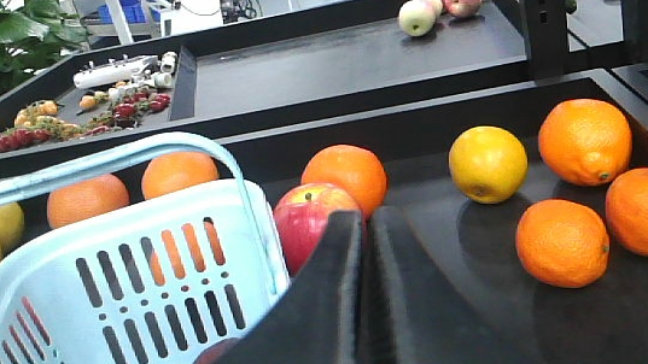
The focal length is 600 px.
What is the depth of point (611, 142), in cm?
60.6
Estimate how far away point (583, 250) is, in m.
0.478
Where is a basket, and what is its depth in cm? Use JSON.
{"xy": [81, 333], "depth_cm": 47.1}
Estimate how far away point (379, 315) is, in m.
0.087
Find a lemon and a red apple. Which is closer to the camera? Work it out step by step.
Lemon: pixel (486, 158), depth ≈ 62.0 cm
Red apple: pixel (416, 19), depth ≈ 130.9 cm
Compare the depths: 62.0 < 130.9
Closer: lemon
